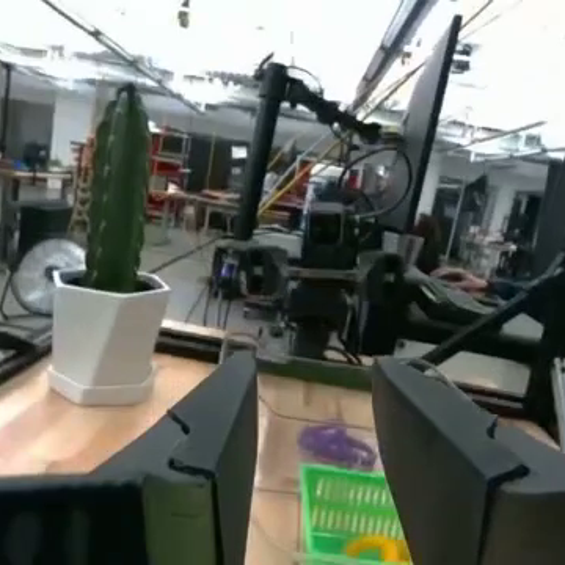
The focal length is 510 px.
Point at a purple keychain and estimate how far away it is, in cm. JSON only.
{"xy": [328, 444], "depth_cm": 50.1}
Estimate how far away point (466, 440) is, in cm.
6.9
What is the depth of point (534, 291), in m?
0.767
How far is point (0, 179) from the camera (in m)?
4.029
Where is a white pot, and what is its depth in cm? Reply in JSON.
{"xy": [105, 322], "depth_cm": 57.3}
